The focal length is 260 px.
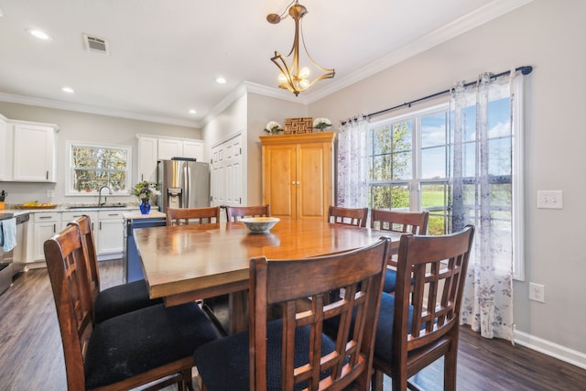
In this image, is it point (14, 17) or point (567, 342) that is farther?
point (14, 17)

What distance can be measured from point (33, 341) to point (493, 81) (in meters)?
4.15

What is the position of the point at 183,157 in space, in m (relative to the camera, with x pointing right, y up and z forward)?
(-2.19, 0.75, 5.22)

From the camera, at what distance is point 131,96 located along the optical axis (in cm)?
420

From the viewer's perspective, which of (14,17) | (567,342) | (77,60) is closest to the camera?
(567,342)

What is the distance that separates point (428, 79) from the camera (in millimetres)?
2627

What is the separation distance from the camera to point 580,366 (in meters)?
1.71

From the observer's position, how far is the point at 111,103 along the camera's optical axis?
4504 mm

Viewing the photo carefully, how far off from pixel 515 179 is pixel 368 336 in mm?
1981

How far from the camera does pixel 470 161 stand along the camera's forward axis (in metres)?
2.28

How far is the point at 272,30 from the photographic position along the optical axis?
8.27 ft

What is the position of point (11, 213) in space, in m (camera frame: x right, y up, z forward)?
(-3.60, -0.23, 3.34)

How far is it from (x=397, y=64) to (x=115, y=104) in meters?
4.60

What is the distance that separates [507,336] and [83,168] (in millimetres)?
6313

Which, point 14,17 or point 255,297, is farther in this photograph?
point 14,17

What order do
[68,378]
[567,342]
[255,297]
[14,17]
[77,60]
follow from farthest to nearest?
1. [77,60]
2. [14,17]
3. [567,342]
4. [68,378]
5. [255,297]

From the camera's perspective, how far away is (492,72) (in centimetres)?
216

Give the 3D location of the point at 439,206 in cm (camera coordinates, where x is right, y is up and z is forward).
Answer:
(146, -11, 261)

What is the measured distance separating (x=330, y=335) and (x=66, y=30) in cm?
349

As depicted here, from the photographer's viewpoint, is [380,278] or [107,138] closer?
[380,278]

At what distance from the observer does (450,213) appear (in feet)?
8.05

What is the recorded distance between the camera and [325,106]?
391cm

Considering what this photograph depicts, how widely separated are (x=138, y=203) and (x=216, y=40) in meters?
3.74
